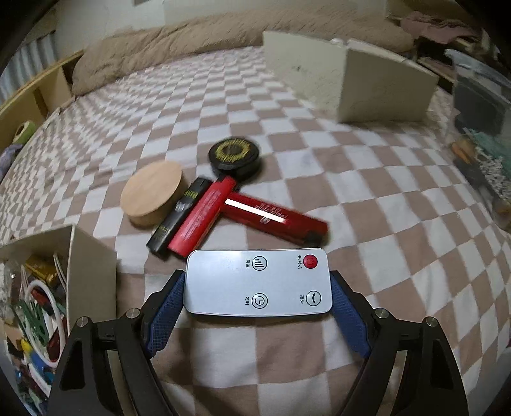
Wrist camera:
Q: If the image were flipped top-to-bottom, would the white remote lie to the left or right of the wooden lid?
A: Right
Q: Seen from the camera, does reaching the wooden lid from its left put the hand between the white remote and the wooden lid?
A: No
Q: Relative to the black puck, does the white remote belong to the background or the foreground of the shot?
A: The foreground
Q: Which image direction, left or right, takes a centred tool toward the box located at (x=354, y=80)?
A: Right
